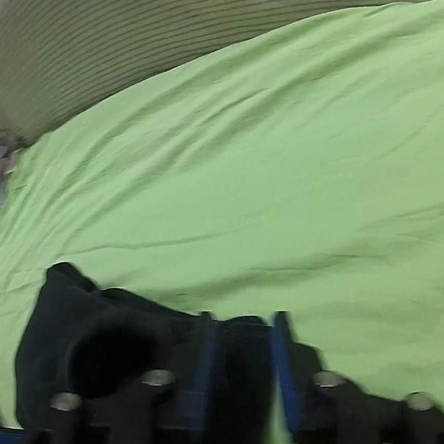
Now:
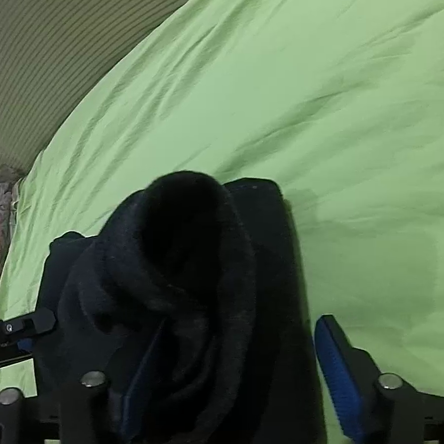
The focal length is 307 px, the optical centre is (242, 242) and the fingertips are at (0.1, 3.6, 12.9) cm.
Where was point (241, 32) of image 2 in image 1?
[284, 113]
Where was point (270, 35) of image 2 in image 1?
[315, 138]
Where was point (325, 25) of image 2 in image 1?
[373, 159]
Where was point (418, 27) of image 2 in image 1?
out of view
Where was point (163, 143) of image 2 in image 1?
[174, 203]
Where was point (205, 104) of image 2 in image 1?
[228, 185]
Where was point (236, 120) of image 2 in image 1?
[255, 226]
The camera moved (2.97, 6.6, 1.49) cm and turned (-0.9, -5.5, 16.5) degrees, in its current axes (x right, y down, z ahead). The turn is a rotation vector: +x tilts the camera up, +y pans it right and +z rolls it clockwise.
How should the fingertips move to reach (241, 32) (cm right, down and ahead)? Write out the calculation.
Same point in image 1: (284, 113)
Lens distortion: too large to triangulate
Depth by eye ≈ 23.5 cm
Right of the camera ≈ -0.1 cm
Down from the camera ≈ -19.4 cm
Offset = (right, down, depth) - fingertips = (-0.1, -19.4, 23.5) - (0.1, 3.6, 12.9) = (-0.2, -23.0, 10.6) cm
Between the fingers? no
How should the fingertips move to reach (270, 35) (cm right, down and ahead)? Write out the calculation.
Same point in image 1: (315, 138)
Lens distortion: too large to triangulate
Depth by eye ≈ 21.0 cm
Right of the camera ≈ 2.3 cm
Down from the camera ≈ -17.1 cm
Offset = (right, down, depth) - fingertips = (2.3, -17.1, 21.0) - (0.1, 3.6, 12.9) = (2.2, -20.7, 8.1) cm
Between the fingers? no
